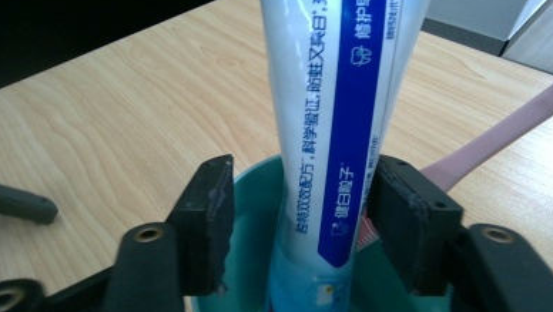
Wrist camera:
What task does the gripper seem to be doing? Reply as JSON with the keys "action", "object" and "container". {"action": "placing or lifting", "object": "tube", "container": "cup"}
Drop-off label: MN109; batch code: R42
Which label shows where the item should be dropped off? MN109
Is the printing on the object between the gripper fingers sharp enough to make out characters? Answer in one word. Yes
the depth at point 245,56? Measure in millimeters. 363 mm
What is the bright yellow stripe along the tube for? The stripe is blue, not yellow.
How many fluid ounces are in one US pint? One US pint is 16 US fluid ounces.
